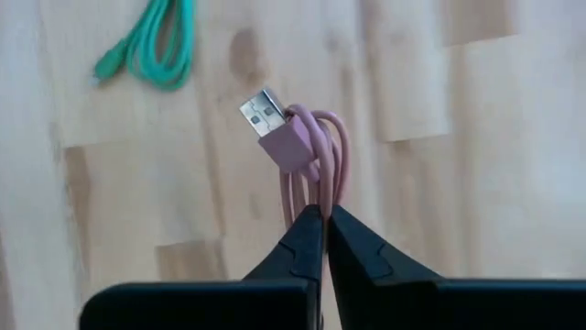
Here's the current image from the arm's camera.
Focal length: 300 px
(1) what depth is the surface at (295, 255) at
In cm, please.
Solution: 6.8 cm
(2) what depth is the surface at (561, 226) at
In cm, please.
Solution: 16.9 cm
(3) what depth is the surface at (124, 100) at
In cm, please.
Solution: 16.9 cm
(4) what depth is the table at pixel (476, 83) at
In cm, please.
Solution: 16.6 cm
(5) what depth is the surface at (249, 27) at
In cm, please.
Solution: 16.6 cm
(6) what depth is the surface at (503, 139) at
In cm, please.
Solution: 16.7 cm
